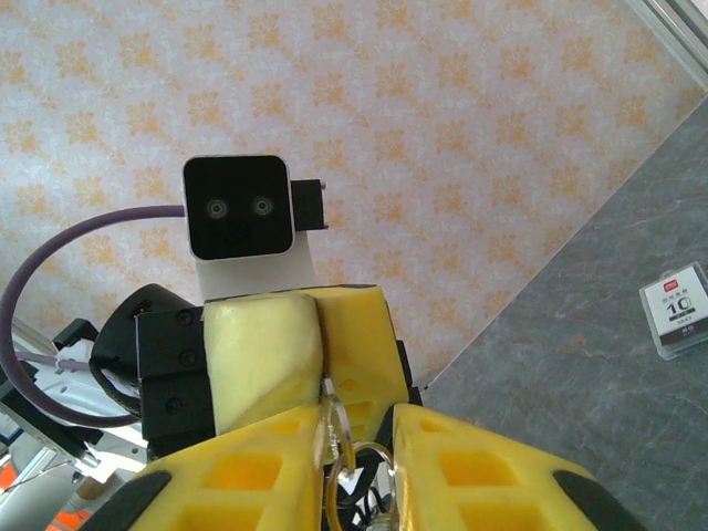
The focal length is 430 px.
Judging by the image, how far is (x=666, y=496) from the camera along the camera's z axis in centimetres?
29.8

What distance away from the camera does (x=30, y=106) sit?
0.635 metres

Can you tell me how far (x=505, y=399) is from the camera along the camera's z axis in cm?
50.1

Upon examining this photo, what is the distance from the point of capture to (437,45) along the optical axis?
0.631 meters

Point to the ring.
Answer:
(371, 456)

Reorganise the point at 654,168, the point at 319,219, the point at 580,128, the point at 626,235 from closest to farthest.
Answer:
the point at 319,219
the point at 626,235
the point at 654,168
the point at 580,128

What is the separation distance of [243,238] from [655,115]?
74.1cm

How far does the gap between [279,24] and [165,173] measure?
27.7cm

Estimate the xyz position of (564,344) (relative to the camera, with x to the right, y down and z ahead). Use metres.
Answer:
(0.231, 0.092, 0.481)

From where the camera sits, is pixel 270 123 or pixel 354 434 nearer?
pixel 354 434

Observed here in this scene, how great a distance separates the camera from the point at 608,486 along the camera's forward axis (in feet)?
1.096

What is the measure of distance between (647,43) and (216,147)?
66.6cm

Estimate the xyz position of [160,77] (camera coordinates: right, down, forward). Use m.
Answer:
(-0.290, -0.270, 0.630)

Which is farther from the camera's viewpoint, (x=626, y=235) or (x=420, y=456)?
(x=626, y=235)

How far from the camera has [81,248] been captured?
26.79 inches

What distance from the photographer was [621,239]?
1.715 feet

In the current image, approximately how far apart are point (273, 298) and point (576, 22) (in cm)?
72.7

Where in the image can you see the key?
(330, 426)

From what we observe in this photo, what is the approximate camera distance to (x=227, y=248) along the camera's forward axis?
6.40 inches
